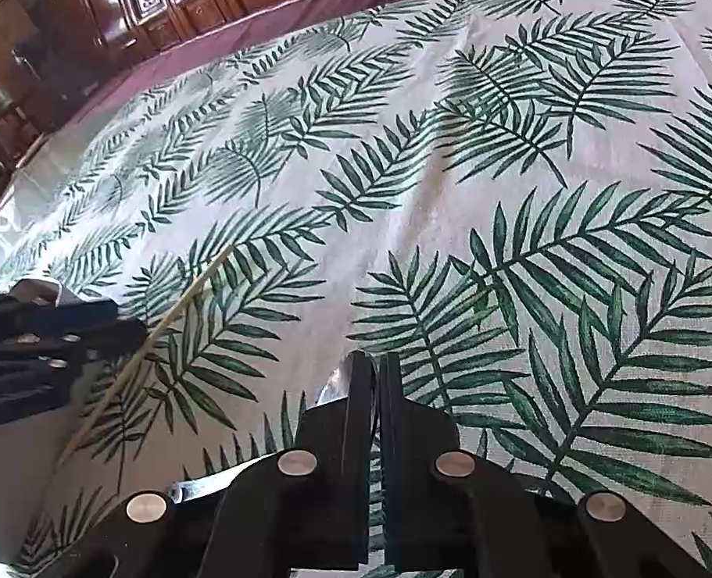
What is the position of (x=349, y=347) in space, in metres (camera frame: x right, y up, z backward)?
(-0.003, -0.027, -0.224)

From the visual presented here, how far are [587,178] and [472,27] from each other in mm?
225

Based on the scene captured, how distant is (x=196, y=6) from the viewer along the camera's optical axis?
1264mm

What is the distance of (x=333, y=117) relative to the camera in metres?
0.357

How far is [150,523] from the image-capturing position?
6.6cm

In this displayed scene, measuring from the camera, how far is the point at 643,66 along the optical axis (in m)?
0.248

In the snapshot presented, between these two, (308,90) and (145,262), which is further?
(308,90)

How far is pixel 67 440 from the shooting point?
0.889 ft

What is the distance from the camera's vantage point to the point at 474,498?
72 millimetres

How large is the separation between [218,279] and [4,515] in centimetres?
22.1

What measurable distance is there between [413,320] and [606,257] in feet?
0.299

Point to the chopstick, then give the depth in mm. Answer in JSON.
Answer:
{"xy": [179, 310], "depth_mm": 287}

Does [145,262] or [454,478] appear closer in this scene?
[454,478]

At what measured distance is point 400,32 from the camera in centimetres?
41.5

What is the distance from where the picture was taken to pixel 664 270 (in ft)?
0.570

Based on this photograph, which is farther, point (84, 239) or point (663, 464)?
point (84, 239)

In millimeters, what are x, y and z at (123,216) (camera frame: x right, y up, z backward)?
(-228, 67, -428)

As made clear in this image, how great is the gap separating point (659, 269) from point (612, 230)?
3.1cm
